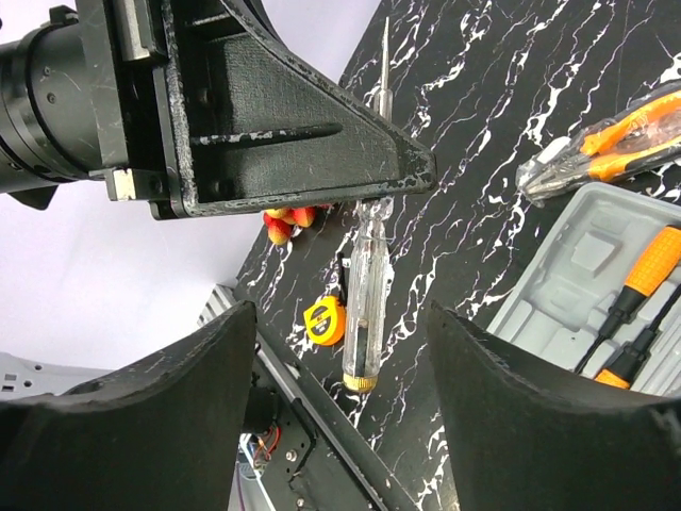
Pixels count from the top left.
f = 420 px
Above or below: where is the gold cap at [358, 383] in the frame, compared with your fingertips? Below
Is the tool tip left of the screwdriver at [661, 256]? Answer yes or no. Yes
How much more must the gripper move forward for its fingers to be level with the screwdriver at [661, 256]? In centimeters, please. 11.7
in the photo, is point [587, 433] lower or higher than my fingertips Lower
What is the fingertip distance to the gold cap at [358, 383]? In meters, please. 0.028
